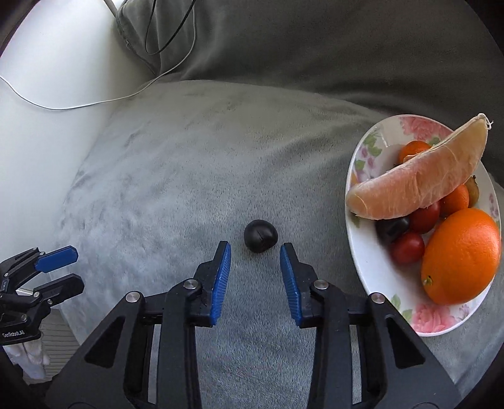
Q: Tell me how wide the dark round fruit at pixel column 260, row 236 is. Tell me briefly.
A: roughly 23 mm
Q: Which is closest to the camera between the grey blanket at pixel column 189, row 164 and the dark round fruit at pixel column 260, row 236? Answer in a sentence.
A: The dark round fruit is nearer.
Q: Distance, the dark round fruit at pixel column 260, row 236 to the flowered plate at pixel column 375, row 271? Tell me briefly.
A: Best guess: 79 mm.
